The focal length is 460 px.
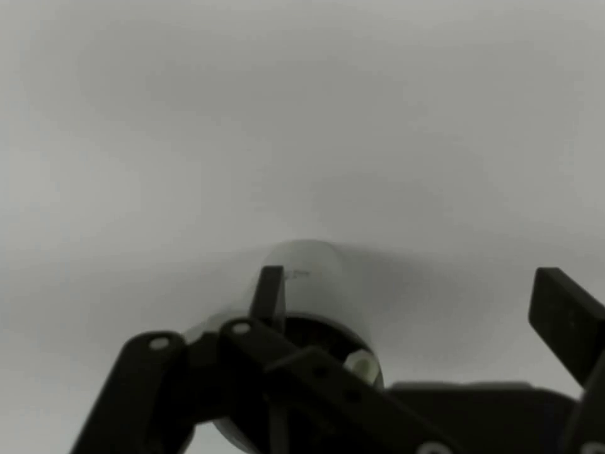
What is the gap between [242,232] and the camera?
32.8 centimetres

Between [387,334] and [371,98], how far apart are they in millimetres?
173

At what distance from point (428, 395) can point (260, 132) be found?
0.789ft

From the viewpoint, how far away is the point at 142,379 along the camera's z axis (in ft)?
0.319

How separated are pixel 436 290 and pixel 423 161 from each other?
96mm

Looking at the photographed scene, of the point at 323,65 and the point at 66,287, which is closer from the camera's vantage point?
the point at 323,65

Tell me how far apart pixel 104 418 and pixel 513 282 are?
0.309 metres

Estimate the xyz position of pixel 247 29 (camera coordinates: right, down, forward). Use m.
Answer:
(-0.034, -0.123, 0.289)

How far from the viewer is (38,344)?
1.185ft

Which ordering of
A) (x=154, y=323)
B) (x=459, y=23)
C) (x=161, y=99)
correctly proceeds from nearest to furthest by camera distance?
(x=459, y=23)
(x=161, y=99)
(x=154, y=323)

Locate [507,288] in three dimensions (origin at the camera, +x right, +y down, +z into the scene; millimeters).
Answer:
(150, 45, 332)

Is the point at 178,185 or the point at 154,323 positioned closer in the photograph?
the point at 178,185

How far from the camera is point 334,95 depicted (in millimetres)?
298

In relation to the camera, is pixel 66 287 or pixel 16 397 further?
pixel 16 397

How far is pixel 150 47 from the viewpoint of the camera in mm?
295

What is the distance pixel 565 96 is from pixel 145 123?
10.77 inches

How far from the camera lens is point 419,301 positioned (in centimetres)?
33.8

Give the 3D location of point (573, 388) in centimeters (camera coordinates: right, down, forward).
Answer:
(21.3, 12.7, 35.4)

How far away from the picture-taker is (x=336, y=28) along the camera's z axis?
287 mm

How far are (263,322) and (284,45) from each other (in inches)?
8.56

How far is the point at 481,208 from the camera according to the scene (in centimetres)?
31.5

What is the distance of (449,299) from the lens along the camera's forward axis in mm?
336

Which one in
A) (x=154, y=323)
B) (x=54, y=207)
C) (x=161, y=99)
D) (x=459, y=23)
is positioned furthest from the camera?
(x=154, y=323)
